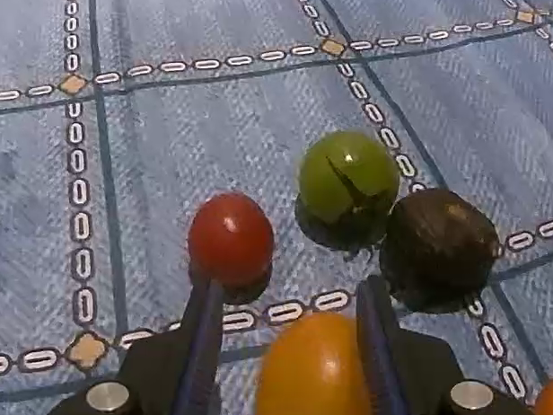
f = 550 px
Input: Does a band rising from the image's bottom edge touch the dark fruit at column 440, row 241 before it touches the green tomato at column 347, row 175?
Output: yes
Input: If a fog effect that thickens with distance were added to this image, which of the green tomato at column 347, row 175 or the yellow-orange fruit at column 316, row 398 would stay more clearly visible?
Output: the yellow-orange fruit
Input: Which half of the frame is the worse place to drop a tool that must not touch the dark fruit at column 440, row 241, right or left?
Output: right
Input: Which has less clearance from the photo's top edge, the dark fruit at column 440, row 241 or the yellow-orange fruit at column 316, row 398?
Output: the dark fruit
